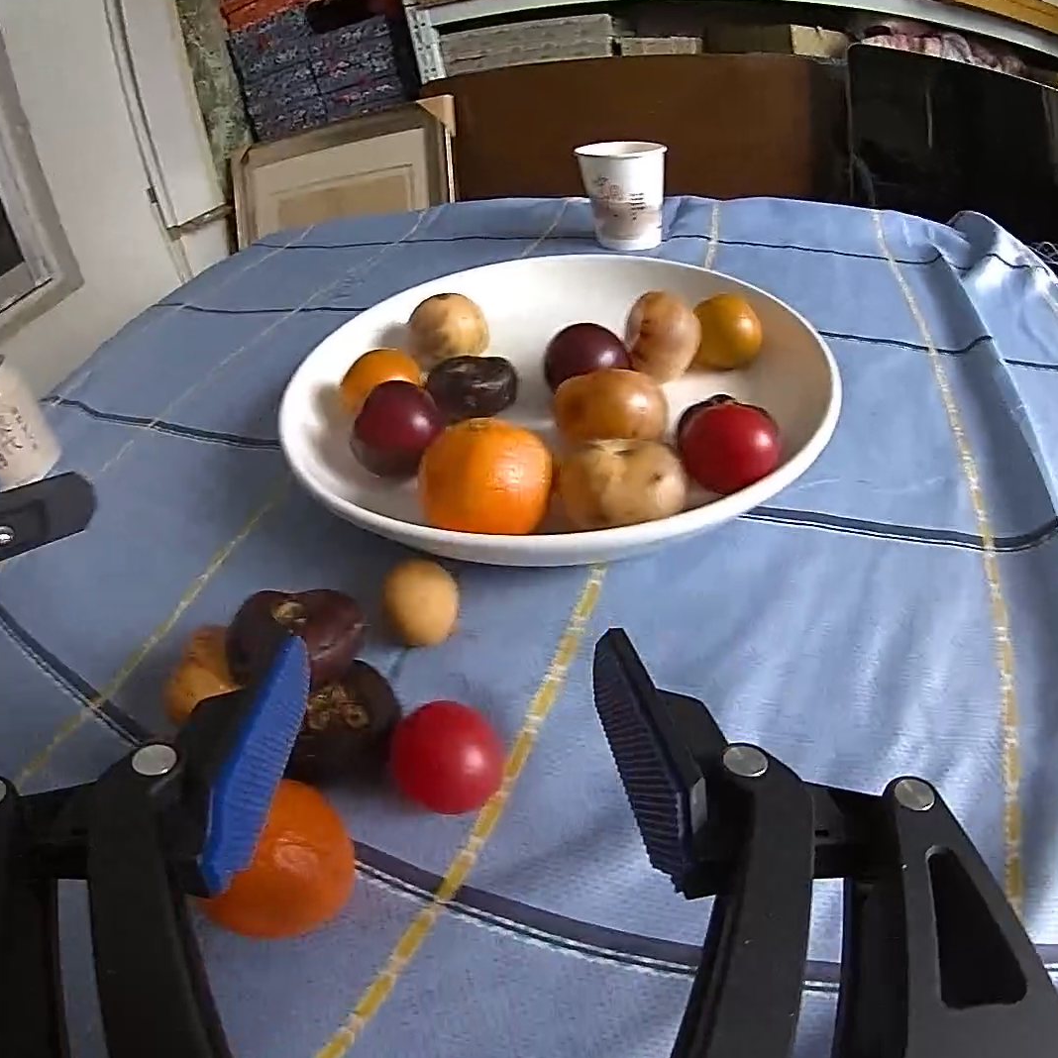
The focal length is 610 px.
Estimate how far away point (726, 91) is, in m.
0.944
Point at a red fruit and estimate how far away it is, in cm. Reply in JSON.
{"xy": [447, 753], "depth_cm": 14.7}
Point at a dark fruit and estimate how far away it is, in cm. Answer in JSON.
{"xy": [584, 346], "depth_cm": 26.4}
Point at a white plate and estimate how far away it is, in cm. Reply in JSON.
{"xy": [524, 296], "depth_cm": 36.6}
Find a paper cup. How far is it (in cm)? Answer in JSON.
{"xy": [623, 175], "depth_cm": 42.0}
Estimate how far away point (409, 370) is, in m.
0.283
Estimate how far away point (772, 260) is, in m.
0.410
